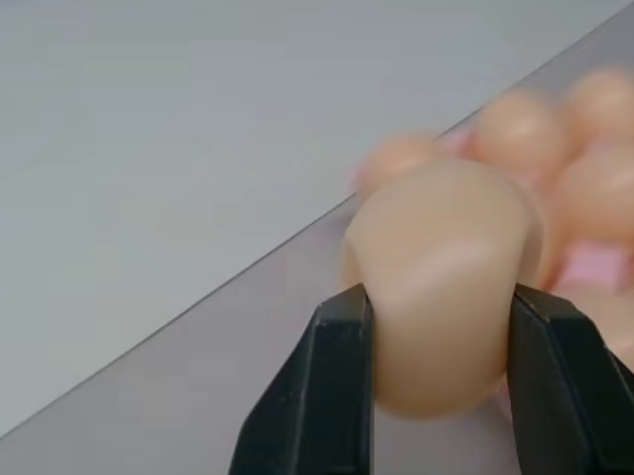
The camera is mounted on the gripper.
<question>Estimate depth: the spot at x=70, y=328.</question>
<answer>20.1 cm</answer>
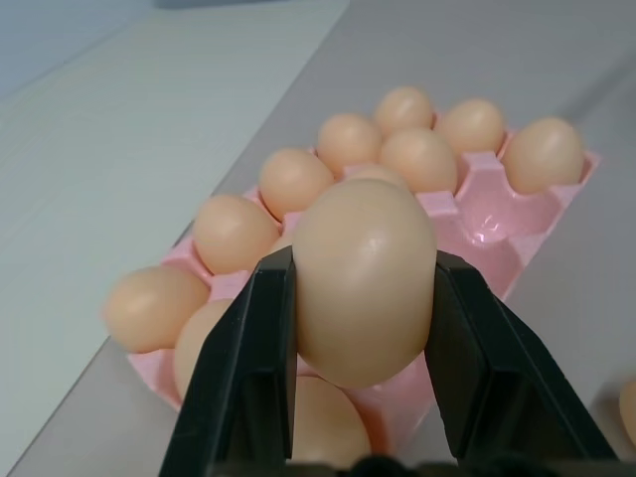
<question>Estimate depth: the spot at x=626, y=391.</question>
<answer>12.4 cm</answer>
